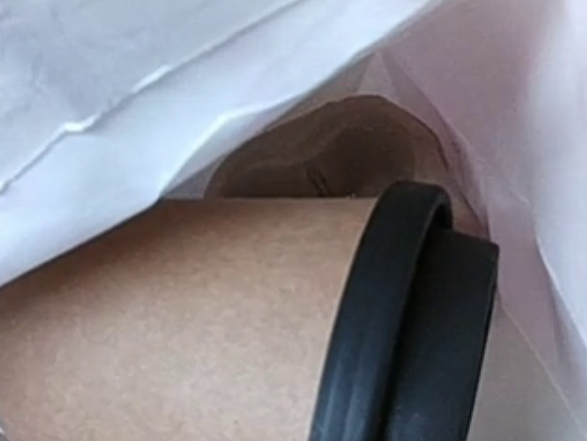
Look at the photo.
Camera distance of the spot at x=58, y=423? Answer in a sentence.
The spot at x=58, y=423 appears at a camera distance of 11.0 cm.

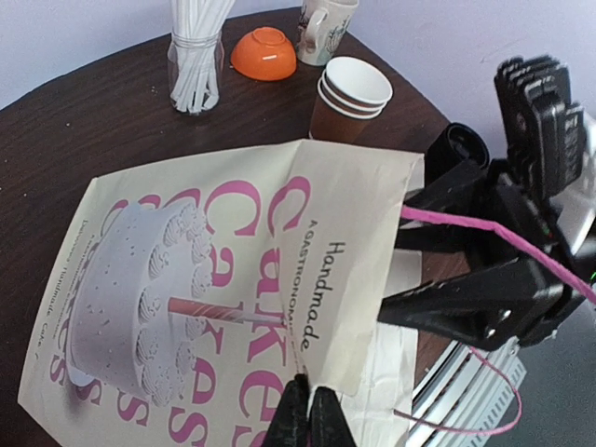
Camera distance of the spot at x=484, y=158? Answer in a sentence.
The spot at x=484, y=158 appears at a camera distance of 43.6 cm.

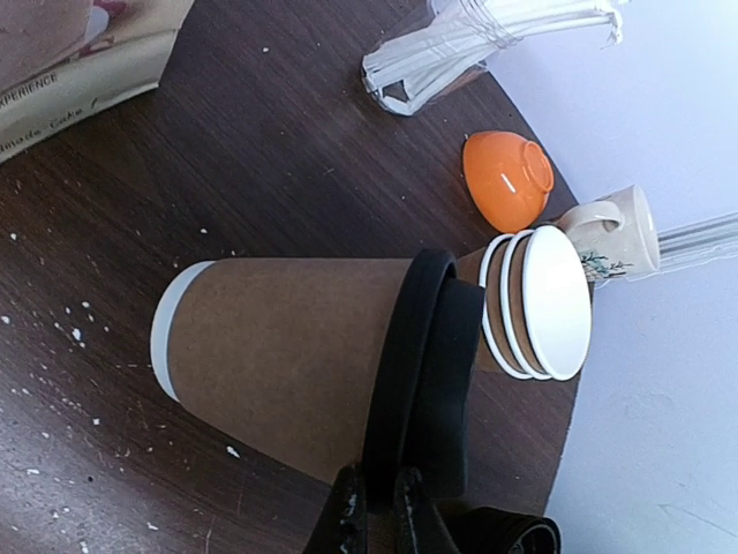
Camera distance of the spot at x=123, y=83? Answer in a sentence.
The spot at x=123, y=83 appears at a camera distance of 16.5 cm.

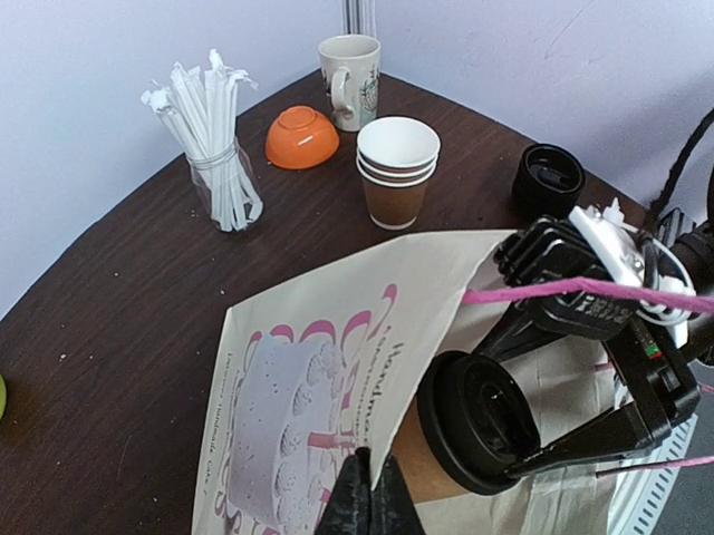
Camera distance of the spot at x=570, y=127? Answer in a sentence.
The spot at x=570, y=127 appears at a camera distance of 55.1 cm.

